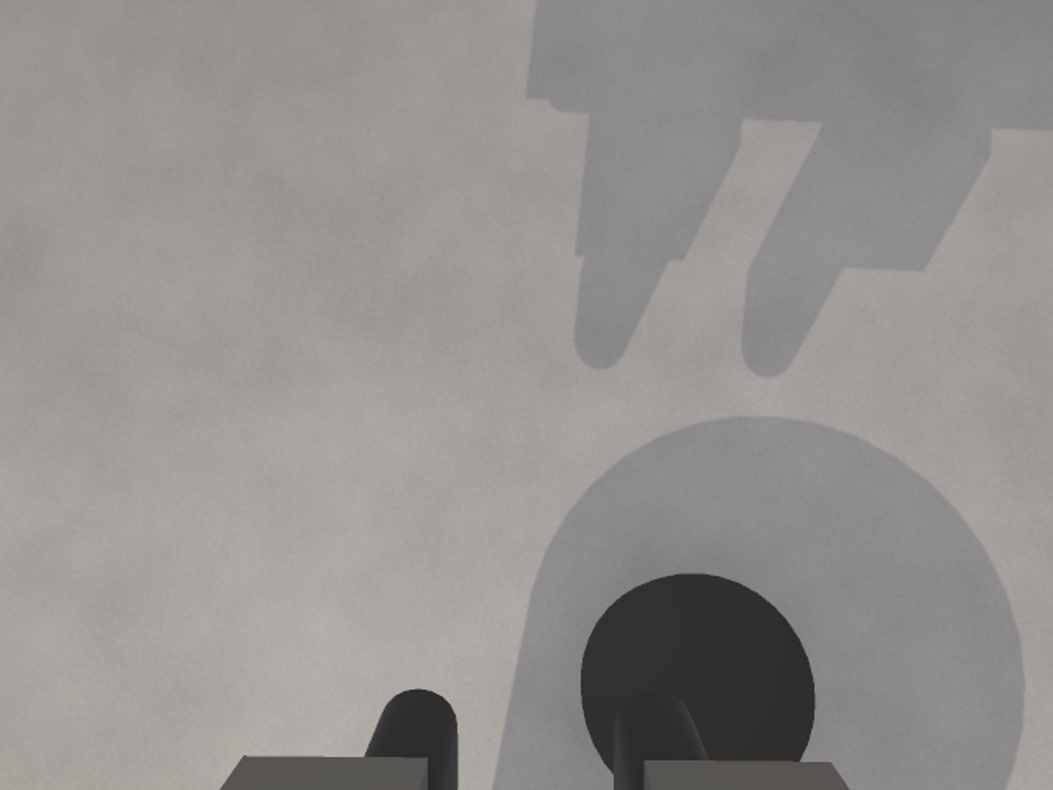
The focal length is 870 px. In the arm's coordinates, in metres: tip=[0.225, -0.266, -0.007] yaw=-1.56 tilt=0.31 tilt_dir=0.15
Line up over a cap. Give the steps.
Cap: at (703, 665)
Spot straight below the gripper: (549, 704)
Gap right in the image ≈ 0.031 m
Gap up in the image ≈ 0.010 m
Image right, in the arm's axes = (cos(yaw), sin(yaw)) = (cos(-1.56), sin(-1.56)) = (0.011, -1.000)
Image up, in the arm's axes = (-sin(yaw), cos(yaw)) = (1.000, 0.011)
Move = gap right * image right + gap up * image up = 0.031 * (0.011, -1.000) + 0.010 * (1.000, 0.011) = (0.010, -0.031) m
New position = tip + move = (0.225, -0.266) + (0.010, -0.031) = (0.235, -0.297) m
Length of the move = sqrt(0.010^2 + (-0.031)^2) = 0.033 m
Lined up to begin with (within 0.02 m)? 0.033 >= 0.02, so no
